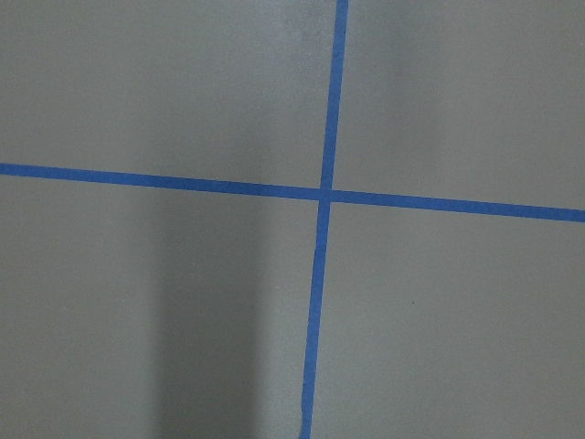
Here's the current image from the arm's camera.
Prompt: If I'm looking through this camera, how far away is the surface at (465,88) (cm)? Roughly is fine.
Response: 36 cm.

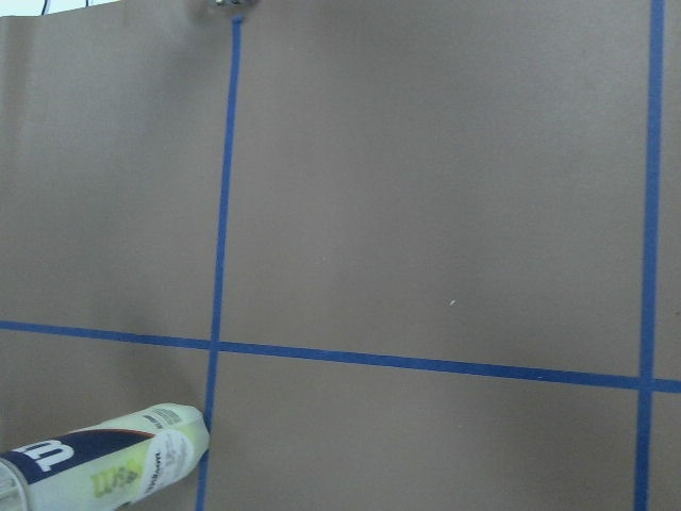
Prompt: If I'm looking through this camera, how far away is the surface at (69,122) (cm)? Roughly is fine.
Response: 60 cm.

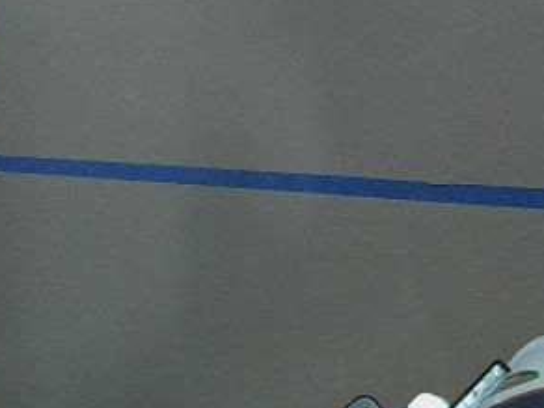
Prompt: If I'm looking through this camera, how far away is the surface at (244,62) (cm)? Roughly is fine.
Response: 46 cm.

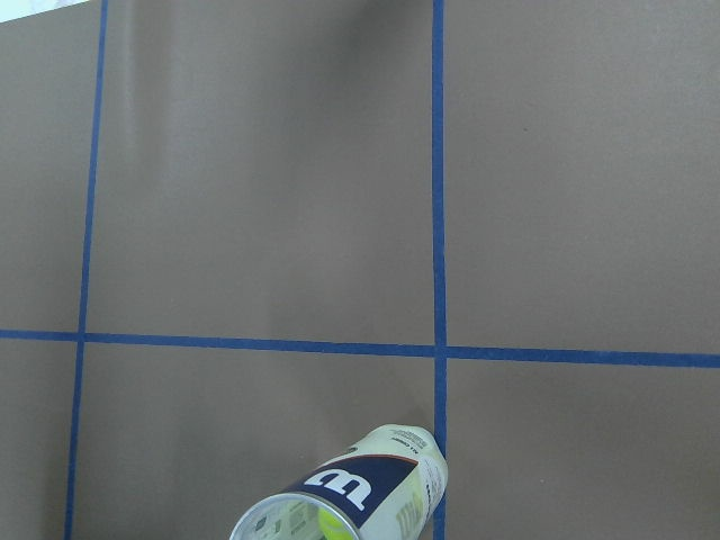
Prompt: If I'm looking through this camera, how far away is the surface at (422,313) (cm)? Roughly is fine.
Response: 45 cm.

